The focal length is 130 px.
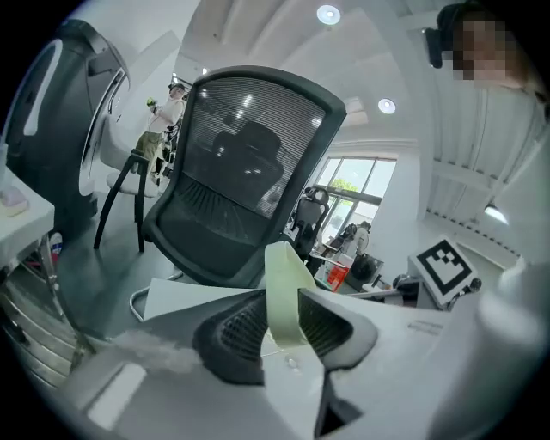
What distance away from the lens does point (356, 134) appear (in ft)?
13.04

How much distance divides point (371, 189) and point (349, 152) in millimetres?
1920

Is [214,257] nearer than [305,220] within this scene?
Yes

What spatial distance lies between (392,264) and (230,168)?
380.9 centimetres

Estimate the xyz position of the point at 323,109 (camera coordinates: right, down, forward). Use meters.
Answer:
(0.086, -0.221, 0.195)

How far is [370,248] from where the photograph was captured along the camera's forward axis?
3.04m

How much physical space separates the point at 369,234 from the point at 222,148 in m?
3.99

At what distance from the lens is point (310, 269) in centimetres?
32.8

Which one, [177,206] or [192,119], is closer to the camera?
[192,119]

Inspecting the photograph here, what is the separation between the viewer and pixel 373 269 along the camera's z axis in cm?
224.8

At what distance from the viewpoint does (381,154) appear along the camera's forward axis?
346.9 centimetres

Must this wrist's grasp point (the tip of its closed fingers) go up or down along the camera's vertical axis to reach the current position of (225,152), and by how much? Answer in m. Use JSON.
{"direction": "up", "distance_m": 0.235}

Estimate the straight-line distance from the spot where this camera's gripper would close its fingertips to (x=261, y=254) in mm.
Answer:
240

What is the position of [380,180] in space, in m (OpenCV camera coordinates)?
(3.394, -1.431, 3.573)

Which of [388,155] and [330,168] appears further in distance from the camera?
[330,168]

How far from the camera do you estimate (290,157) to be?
259 millimetres

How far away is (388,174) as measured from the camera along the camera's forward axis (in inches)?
133.46

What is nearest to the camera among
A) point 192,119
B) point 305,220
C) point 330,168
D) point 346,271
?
point 192,119

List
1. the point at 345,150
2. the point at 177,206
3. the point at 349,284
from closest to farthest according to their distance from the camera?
1. the point at 177,206
2. the point at 349,284
3. the point at 345,150

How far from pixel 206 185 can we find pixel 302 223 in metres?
1.15

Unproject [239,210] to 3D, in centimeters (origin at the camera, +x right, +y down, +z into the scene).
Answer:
(-10.9, -3.7, 34.5)

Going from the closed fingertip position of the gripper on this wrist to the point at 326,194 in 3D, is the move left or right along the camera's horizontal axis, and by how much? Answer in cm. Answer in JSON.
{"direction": "right", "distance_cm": 48.2}

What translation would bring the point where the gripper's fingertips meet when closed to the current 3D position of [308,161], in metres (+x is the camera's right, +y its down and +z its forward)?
(0.053, -0.184, 0.143)

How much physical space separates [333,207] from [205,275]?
5054 millimetres

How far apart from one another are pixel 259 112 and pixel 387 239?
389.7cm

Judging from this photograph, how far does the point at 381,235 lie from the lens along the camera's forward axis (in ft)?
9.57

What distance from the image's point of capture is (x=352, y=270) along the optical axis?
2617 millimetres
